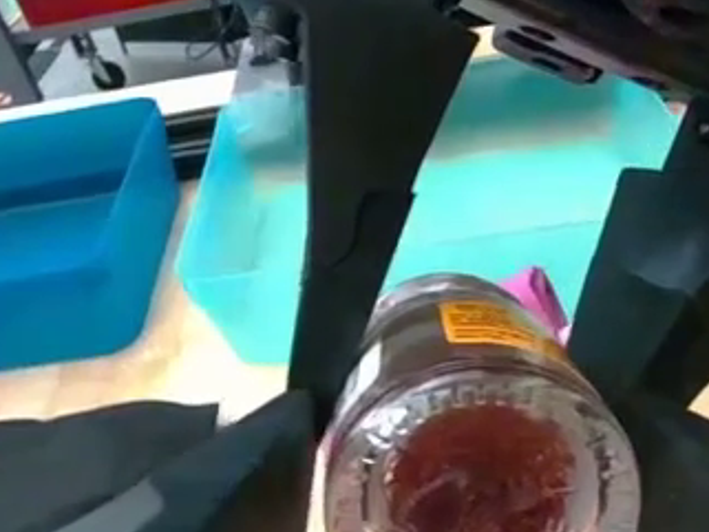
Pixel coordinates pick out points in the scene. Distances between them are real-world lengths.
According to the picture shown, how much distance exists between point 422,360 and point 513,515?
22 mm

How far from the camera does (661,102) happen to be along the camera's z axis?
36.5 centimetres

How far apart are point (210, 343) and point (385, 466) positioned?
32.2cm

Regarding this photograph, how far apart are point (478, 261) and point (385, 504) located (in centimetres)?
24.2

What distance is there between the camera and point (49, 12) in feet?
7.08

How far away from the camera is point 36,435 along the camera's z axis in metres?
0.32

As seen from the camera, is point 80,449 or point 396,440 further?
point 80,449

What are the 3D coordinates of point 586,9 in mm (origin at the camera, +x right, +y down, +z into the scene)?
(32, -36, 100)

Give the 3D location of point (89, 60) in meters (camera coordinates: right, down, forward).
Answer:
(-0.992, -0.769, 2.808)

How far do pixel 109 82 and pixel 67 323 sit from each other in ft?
8.53

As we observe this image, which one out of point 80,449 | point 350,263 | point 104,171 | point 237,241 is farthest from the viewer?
point 104,171

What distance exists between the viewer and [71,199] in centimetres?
53.6

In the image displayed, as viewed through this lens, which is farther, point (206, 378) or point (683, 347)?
point (206, 378)

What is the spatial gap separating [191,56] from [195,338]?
2711mm

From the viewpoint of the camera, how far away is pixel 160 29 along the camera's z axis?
9.598 feet

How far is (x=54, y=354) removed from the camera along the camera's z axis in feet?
1.33

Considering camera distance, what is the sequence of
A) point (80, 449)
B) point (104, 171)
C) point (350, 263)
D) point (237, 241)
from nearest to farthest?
1. point (350, 263)
2. point (80, 449)
3. point (237, 241)
4. point (104, 171)

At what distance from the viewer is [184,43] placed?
2.96 m

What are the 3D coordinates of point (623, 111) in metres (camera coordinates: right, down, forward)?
(0.163, -0.093, 0.427)

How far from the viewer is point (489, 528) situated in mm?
87

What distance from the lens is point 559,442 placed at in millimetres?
85

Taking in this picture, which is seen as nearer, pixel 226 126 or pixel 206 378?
pixel 206 378

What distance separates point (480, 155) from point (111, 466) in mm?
304
